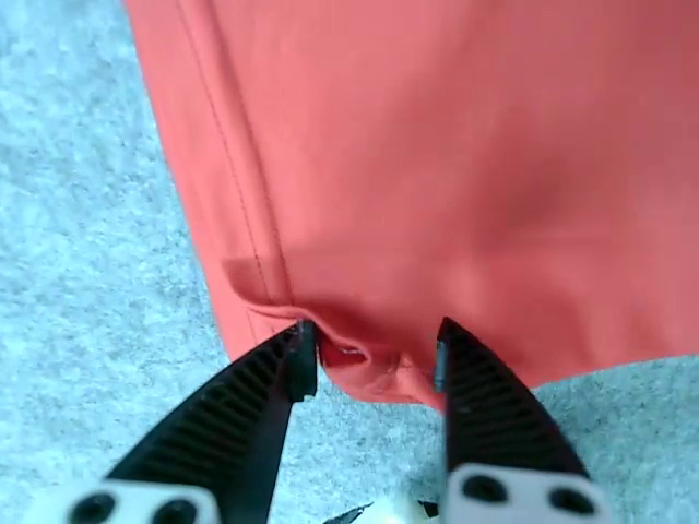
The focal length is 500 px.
Input: Estimate how far from the lens the point at (561, 345) is.
A. 0.077 m
B. 0.336 m
C. 0.161 m
Output: C.
Input: From the camera's point of view, how much farther is the point at (401, 266) than the point at (521, 438)?
A. 0.240 m
B. 0.064 m
C. 0.467 m
D. 0.124 m
Output: B.
Input: Which sits further from the lens, the point at (201, 373) or the point at (524, 450)?
A. the point at (524, 450)
B. the point at (201, 373)
Output: B.
